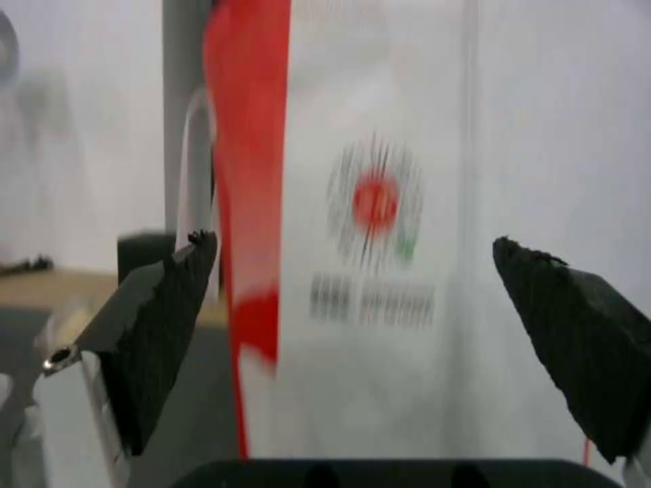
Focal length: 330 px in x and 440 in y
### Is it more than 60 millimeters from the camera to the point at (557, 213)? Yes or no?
Yes.

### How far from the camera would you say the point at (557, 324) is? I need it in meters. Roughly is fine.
0.09 meters.

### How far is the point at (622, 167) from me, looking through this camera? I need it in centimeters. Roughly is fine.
15 centimeters.

